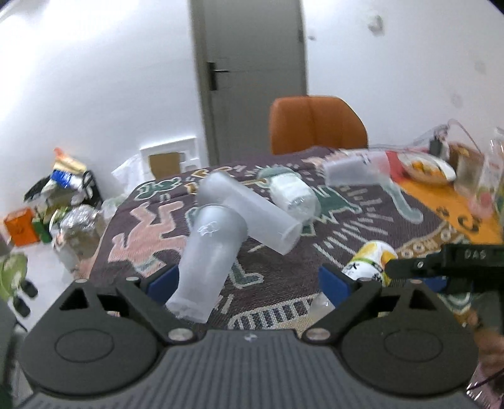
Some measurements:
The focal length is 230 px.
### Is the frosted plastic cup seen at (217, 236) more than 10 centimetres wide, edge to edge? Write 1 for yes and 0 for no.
0

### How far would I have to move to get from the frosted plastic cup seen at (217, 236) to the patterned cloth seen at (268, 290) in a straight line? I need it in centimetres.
9.8 centimetres

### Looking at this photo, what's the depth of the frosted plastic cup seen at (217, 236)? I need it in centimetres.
29.9 centimetres

